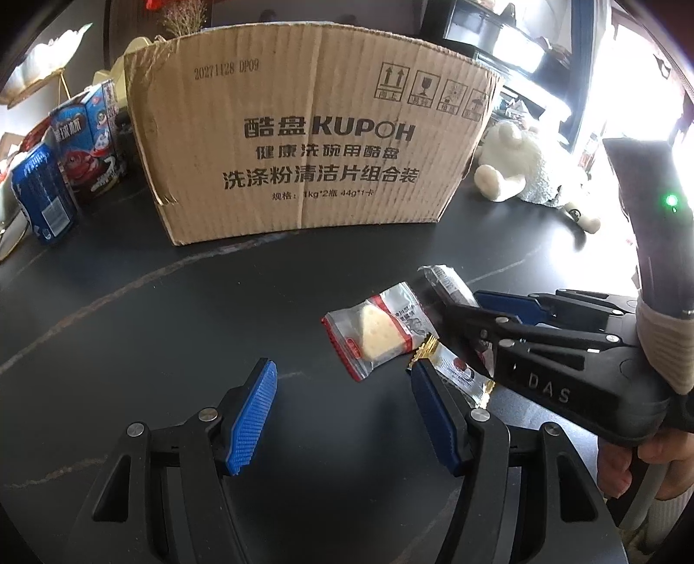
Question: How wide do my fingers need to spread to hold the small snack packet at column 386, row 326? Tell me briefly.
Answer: Roughly 1.5 inches.

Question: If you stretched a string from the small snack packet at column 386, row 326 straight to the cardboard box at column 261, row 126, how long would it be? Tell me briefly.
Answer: Close to 5.3 inches.

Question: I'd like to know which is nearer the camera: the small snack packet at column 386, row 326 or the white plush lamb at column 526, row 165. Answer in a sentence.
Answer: The nearer one is the small snack packet.

